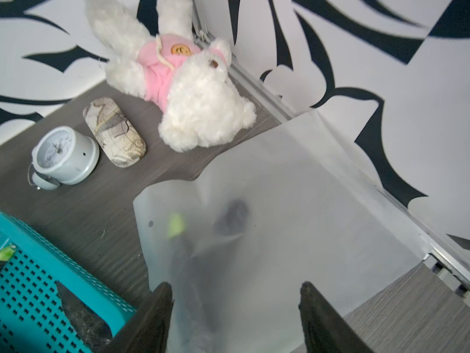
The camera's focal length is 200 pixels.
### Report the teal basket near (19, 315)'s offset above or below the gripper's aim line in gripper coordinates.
Down by 19 centimeters.

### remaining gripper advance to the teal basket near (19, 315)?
10 centimeters.

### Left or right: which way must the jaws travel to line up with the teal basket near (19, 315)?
Left.

